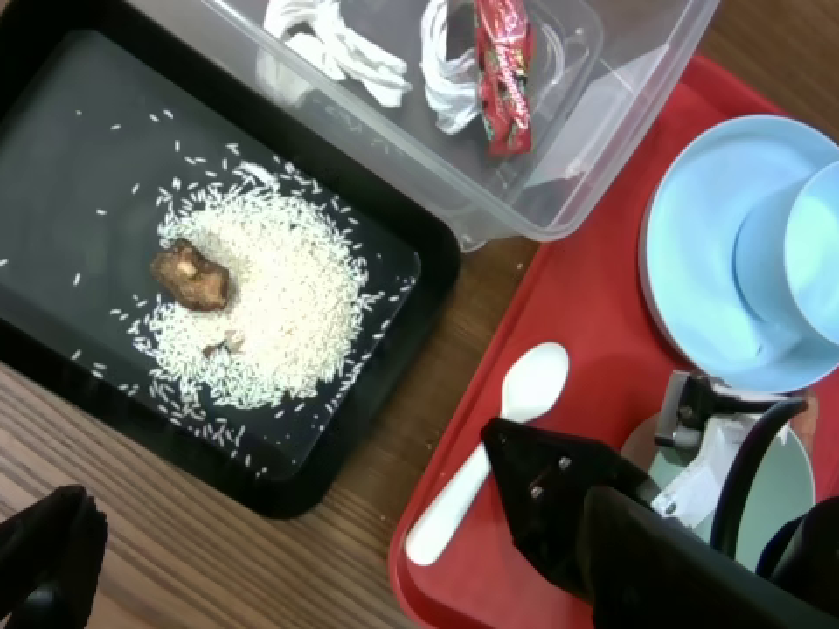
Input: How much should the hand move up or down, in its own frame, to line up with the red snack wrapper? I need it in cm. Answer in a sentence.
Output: Nudge it 7.6 centimetres up.
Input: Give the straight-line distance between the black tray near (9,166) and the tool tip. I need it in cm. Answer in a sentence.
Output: I'd put it at 30.7 centimetres.
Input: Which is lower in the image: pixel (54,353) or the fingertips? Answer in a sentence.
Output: The fingertips are lower in the image.
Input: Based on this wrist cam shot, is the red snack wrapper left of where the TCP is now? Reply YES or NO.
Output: NO
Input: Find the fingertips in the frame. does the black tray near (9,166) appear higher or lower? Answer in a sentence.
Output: The black tray near (9,166) is higher in the frame.
